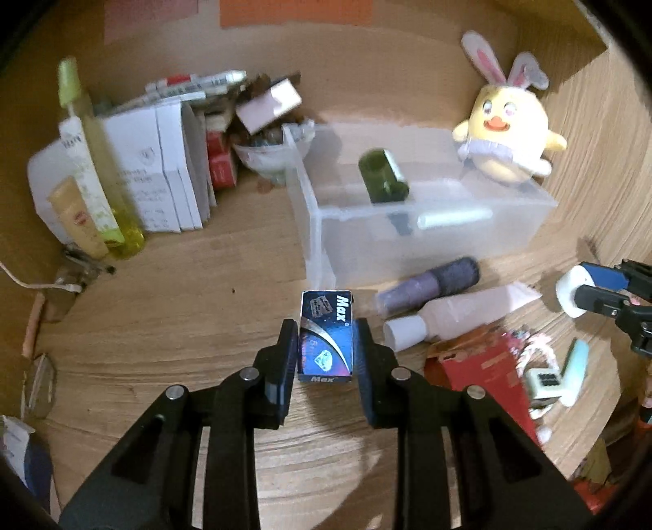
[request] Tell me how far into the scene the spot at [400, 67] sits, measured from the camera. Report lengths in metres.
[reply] Roughly 0.287 m
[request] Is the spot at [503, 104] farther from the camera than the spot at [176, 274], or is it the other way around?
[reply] The spot at [503, 104]
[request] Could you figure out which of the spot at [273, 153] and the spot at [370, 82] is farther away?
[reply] The spot at [370, 82]
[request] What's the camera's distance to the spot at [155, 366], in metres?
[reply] Roughly 0.136 m
